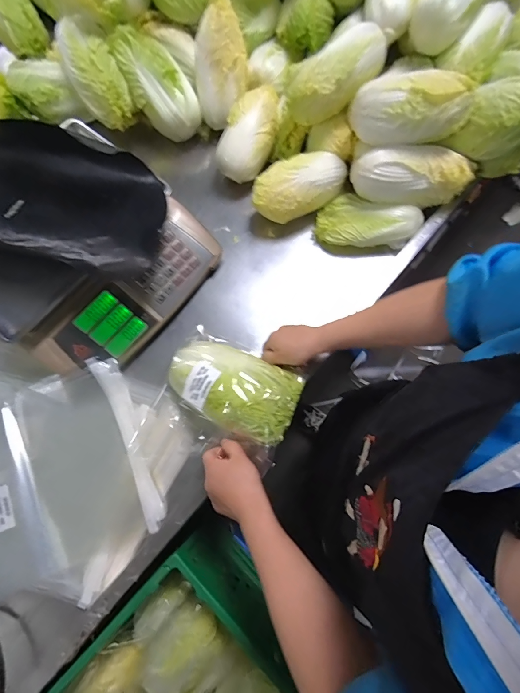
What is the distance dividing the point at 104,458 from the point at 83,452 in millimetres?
33

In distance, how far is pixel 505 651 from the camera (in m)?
0.136

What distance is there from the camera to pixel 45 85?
0.648m

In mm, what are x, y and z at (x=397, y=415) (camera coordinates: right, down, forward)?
(137, 68, 335)

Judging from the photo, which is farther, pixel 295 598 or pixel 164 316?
pixel 164 316

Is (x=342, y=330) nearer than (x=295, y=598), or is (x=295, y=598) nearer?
(x=295, y=598)

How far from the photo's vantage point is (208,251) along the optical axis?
58.7 centimetres

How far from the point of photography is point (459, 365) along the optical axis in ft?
0.892

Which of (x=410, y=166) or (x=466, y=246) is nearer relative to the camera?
(x=410, y=166)

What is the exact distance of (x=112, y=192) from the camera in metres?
0.516

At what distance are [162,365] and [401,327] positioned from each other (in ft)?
1.245

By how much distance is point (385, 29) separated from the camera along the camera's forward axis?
1.818ft

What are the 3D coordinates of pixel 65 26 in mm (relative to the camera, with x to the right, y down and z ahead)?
(-355, -583, 614)

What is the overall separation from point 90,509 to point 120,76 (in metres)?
0.749

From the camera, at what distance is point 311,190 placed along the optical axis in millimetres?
581

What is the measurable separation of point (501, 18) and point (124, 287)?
0.754 m

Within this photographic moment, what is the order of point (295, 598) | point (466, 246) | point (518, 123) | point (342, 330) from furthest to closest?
point (466, 246)
point (518, 123)
point (342, 330)
point (295, 598)

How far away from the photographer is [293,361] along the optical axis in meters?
0.468

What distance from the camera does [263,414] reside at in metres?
0.448

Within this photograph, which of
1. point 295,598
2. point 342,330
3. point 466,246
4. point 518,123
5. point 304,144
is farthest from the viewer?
point 466,246

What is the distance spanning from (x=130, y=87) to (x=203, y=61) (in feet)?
0.479

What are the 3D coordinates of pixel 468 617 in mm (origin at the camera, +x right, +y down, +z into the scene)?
(94, 122, 151)

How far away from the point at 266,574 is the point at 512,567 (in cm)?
24.2
